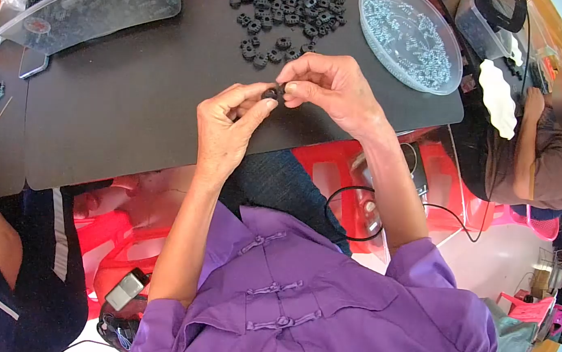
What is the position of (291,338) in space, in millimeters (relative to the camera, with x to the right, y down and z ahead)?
(15, 165, 214)

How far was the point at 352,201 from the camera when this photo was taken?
25.11 inches

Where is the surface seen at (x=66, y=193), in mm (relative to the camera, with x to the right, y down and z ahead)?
(-574, 58, 487)

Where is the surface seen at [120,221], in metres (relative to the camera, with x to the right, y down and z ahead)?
(-0.691, 0.213, 0.913)

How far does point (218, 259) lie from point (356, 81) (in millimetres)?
359

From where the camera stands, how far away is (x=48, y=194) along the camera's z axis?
16.75 inches

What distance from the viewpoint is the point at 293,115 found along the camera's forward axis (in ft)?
1.09

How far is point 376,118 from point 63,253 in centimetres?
68.8

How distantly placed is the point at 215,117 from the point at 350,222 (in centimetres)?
51.4

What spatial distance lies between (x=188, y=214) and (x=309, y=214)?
0.788 ft

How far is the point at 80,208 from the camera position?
736 mm

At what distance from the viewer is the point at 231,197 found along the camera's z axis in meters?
0.45

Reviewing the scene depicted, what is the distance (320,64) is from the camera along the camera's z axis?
0.23 m

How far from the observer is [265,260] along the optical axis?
380mm

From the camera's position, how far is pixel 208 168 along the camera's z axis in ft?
0.82

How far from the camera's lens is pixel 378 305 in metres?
0.25

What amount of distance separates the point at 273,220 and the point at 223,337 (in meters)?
0.24
